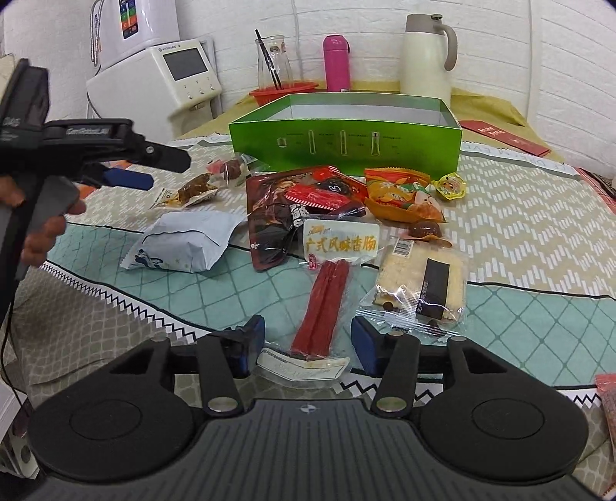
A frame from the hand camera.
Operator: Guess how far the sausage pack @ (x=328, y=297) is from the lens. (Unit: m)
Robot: About 0.177 m
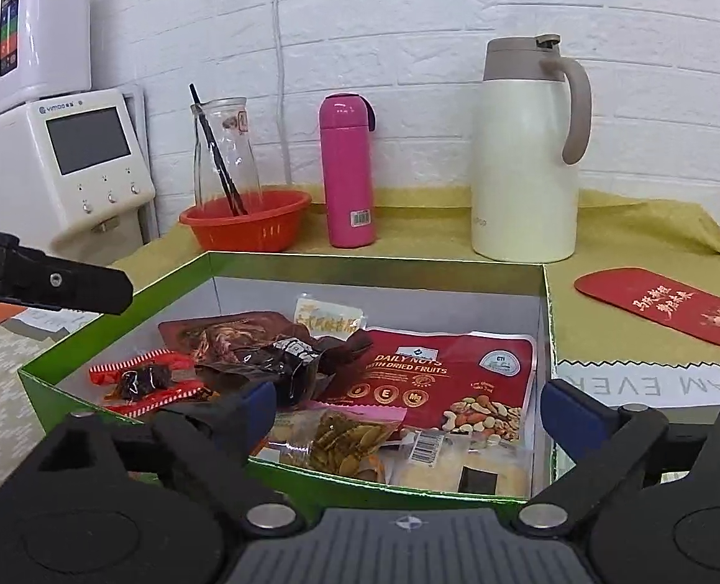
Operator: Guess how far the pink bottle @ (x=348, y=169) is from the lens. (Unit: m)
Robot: About 0.568 m
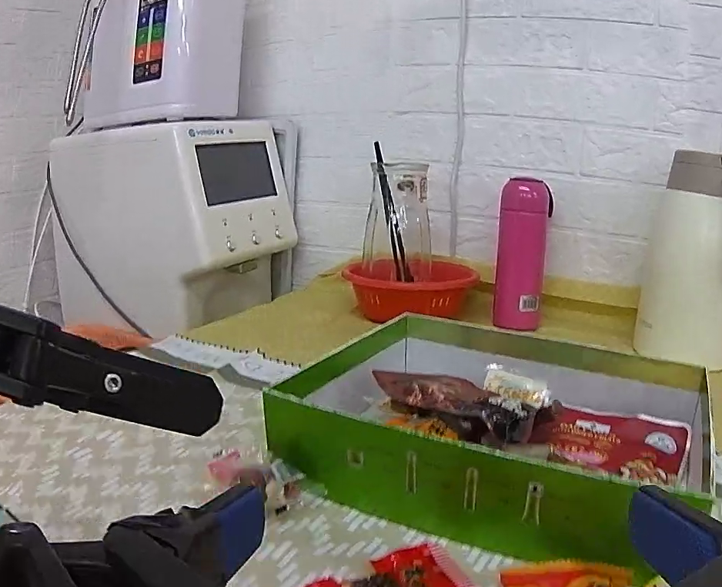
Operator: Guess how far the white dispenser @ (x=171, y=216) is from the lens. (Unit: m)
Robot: About 0.809 m
